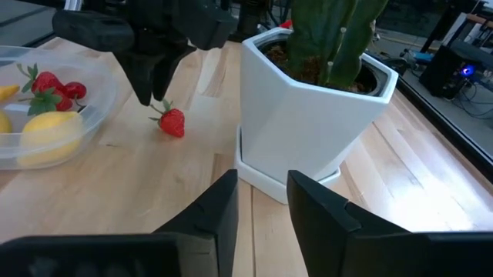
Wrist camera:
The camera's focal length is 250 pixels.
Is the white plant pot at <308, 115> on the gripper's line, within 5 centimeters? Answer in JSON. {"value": true}
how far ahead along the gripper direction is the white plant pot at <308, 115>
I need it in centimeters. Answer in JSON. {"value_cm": 9.0}
